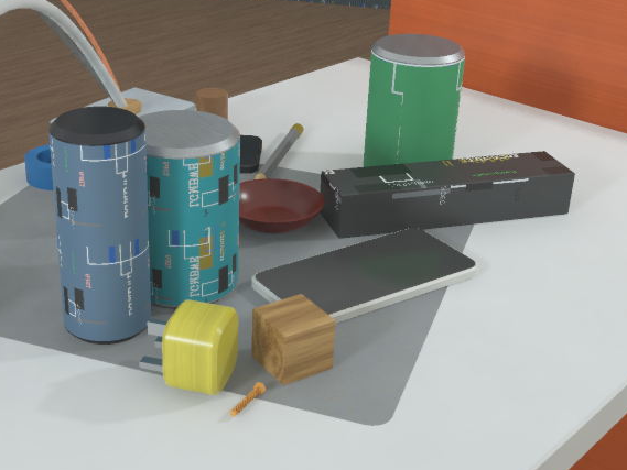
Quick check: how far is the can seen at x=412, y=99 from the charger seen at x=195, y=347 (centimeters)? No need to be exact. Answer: 33 centimeters.
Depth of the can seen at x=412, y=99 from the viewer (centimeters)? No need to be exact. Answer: 78 centimeters.
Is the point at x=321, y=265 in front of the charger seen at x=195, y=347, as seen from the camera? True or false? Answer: False.
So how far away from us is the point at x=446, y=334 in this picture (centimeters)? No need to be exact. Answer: 63 centimeters.
